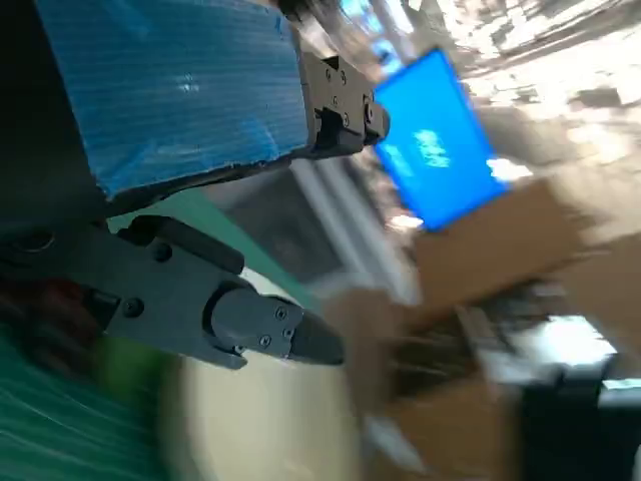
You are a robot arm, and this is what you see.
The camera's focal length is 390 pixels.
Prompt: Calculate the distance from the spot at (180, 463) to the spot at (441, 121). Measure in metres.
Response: 1.40 metres

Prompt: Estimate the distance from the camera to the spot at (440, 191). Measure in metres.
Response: 1.53 metres

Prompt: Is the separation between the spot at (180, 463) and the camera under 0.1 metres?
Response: nope

